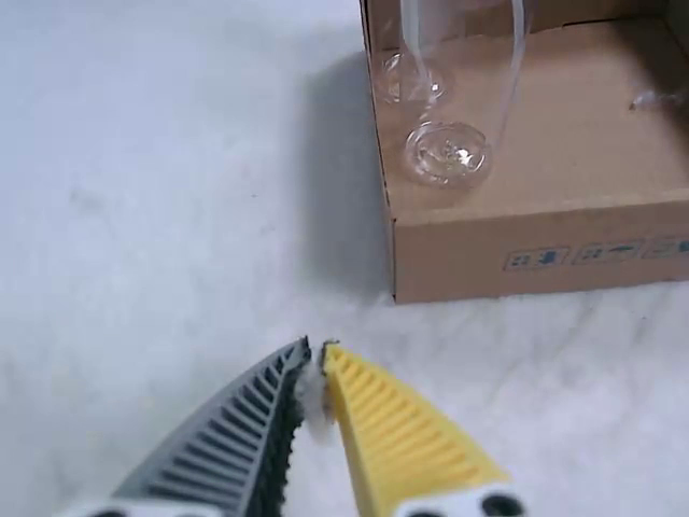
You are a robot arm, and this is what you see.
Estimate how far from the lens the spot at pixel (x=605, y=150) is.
23.4 cm

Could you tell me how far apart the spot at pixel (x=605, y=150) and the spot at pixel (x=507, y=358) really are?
12.0 cm

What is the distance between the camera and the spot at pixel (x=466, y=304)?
20.0 cm

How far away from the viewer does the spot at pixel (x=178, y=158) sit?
24.9 cm

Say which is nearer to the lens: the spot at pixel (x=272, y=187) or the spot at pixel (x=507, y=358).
the spot at pixel (x=507, y=358)

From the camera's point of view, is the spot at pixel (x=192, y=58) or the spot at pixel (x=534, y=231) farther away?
the spot at pixel (x=192, y=58)

